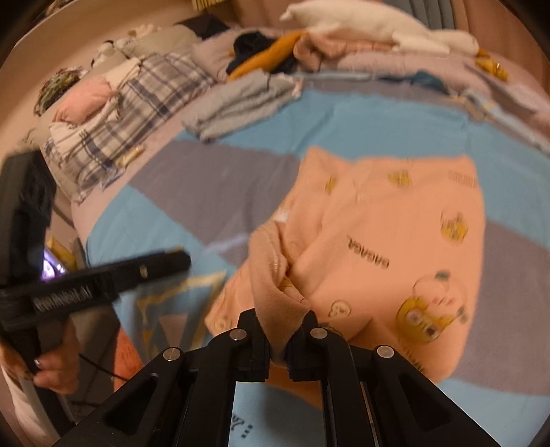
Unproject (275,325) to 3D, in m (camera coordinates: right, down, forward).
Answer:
(0.000, 0.041, 0.080)

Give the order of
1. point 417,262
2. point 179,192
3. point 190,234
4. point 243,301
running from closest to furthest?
point 417,262
point 243,301
point 190,234
point 179,192

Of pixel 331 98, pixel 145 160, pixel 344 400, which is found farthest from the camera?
pixel 145 160

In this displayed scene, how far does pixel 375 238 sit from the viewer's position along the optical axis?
0.130 meters

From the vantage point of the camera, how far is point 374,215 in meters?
0.138

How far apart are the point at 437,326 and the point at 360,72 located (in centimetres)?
59.6

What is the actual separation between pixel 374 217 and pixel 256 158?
0.703ft

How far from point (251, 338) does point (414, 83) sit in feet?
1.849

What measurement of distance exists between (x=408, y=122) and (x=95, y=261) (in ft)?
1.891

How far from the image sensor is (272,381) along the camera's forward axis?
10.7 cm

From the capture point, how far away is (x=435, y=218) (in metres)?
0.120

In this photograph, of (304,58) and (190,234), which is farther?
(304,58)

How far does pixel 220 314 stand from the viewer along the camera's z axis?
0.438 ft

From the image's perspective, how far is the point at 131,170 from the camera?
0.479 m

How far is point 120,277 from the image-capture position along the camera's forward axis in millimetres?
95

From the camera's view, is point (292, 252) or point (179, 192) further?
point (179, 192)

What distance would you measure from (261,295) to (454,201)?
5.84 inches

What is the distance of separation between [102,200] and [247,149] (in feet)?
1.400

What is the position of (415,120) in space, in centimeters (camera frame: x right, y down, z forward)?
(22.3, -16.9, 26.4)

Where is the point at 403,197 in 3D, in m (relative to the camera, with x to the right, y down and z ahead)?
(0.094, -0.020, 0.140)

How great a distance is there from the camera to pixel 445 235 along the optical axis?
0.364 feet

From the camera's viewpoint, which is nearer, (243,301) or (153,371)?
(153,371)

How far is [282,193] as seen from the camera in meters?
0.243
